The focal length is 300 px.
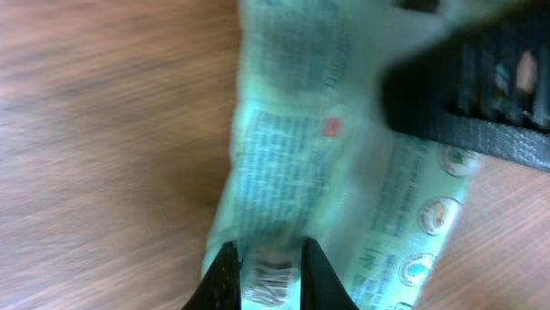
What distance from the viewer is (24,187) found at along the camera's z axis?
0.081 m

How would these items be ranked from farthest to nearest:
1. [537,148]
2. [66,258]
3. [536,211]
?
[536,211]
[66,258]
[537,148]

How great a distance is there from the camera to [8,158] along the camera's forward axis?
0.257 feet

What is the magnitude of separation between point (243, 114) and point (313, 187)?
0.108 ft

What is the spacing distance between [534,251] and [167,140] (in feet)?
0.781

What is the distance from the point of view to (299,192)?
3.80 inches

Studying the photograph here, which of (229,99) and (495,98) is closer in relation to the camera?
(495,98)

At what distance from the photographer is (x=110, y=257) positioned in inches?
3.75

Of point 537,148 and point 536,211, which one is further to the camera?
point 536,211

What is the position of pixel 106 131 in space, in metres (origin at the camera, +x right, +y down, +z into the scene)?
(-0.048, -0.007, 0.085)

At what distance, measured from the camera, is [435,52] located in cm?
7.0

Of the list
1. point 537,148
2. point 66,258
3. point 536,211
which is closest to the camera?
point 537,148

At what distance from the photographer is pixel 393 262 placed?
10.8 cm

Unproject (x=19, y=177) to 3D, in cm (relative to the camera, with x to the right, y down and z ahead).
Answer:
(-6.9, 0.6, 8.0)

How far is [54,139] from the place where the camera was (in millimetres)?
81

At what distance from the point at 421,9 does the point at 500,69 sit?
0.043 m

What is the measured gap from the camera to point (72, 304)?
0.095m

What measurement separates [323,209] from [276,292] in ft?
0.103

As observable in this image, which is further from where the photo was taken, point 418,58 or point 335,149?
point 335,149

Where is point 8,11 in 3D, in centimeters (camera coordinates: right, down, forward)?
(-6.3, -3.4, 7.0)

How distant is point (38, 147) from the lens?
3.15 inches

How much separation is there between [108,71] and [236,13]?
0.040 metres

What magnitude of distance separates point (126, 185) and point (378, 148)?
0.083 metres
